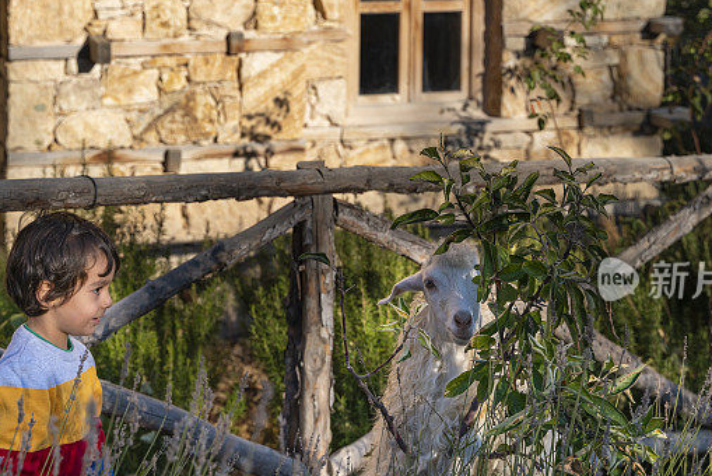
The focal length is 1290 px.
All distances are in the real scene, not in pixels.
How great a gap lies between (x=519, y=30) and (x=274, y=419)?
3.85 m

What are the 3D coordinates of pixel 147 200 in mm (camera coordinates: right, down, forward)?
(-660, -117, 4072)

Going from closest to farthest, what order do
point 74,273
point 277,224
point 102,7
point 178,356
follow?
point 74,273 < point 277,224 < point 178,356 < point 102,7

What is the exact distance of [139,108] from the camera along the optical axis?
7.77 meters

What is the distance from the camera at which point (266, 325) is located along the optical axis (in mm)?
6120

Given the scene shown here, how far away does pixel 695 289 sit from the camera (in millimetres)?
6494

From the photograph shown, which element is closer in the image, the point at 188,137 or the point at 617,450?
the point at 617,450

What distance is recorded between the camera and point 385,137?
27.2 feet

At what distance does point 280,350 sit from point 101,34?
8.73 feet

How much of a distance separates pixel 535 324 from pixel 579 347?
0.55 feet

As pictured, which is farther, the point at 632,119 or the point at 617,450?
the point at 632,119

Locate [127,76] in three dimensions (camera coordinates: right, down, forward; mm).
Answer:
(-1363, -965, 7714)

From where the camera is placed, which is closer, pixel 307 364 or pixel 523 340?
pixel 523 340

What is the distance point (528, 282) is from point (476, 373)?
0.32 m

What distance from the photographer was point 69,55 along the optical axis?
24.8 feet

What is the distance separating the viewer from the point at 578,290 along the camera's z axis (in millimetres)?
3513

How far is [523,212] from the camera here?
11.8 feet

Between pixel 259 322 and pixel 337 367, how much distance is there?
2.27 feet

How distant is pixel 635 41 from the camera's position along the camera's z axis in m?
8.78

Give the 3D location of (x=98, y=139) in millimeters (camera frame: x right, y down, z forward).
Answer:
(-1539, -589, 7705)

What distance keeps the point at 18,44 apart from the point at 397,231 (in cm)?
382

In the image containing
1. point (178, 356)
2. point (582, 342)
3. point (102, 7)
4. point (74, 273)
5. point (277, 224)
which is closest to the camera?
point (74, 273)

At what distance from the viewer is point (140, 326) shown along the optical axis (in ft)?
19.0
